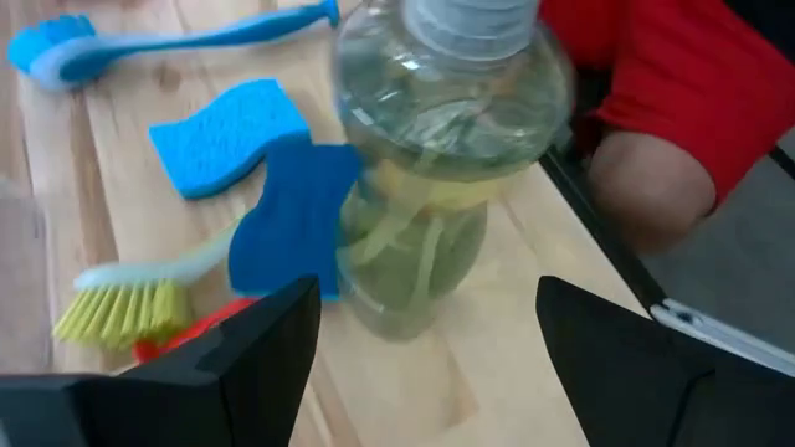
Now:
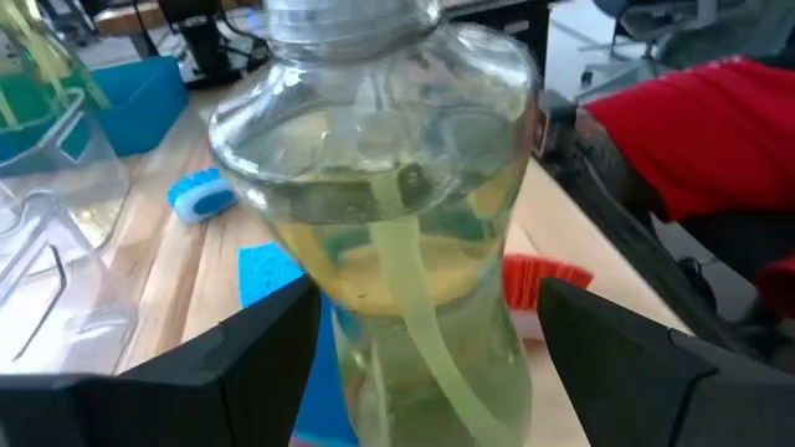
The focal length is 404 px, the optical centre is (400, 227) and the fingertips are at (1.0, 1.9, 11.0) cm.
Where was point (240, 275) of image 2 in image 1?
[160, 155]
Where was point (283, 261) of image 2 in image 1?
[207, 138]
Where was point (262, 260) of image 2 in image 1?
[184, 138]
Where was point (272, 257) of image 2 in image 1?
[192, 134]
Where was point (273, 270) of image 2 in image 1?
[202, 149]
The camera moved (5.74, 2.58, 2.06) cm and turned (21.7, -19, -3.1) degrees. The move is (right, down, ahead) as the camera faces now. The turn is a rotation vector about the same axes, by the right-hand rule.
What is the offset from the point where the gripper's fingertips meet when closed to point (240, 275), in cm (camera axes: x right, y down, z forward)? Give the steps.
Same point in image 1: (160, 155)
Lens distortion: small
Corrected for the turn = (160, 155) rotated by (-21.7, 19, 3.1) degrees = (317, 302)
Shift in x = 317 − 240 = 77 px
Pixels from centre = 317 − 400 = -83 px
Depth = (focal length × move right − pixels from centre × move ahead) / shift = (404 × 5.74 − (-83) × 2.06) / 77 = (2318.96 − (-170.98)) / 77 = 2489.94 / 77 = 32.3 cm
Right of the camera = (x − centre x) × depth / focal length = (240 − 400) × 32.3 / 404 = -12.8 cm
Down from the camera = (y − centre y) × depth / focal length = (275 − 227) × 32.3 / 404 = 3.8 cm
From the fingertips = (right, down, depth) − fingertips = (-12.8, 3.8, 32.3) − (1.0, 1.9, 11.0) = (-13.8, 1.9, 21.3) cm
Is that point where the fingertips would close? no
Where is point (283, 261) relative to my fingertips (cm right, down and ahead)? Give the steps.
Same point in image 1: (207, 138)
Lens distortion: small
Corrected for the turn = (207, 138) rotated by (-21.7, 19, 3.1) degrees = (357, 289)
Shift in x = 357 − 283 = 74 px
Pixels from centre = 357 − 400 = -43 px
Depth = (focal length × move right − pixels from centre × move ahead) / shift = (404 × 5.74 − (-43) × 2.06) / 74 = (2318.96 − (-88.58)) / 74 = 2407.54 / 74 = 32.5 cm
Right of the camera = (x − centre x) × depth / focal length = (283 − 400) × 32.5 / 404 = -9.4 cm
Down from the camera = (y − centre y) × depth / focal length = (261 − 227) × 32.5 / 404 = 2.7 cm
From the fingertips = (right, down, depth) − fingertips = (-9.4, 2.7, 32.5) − (1.0, 1.9, 11.0) = (-10.4, 0.8, 21.5) cm
Is that point where the fingertips would close? no
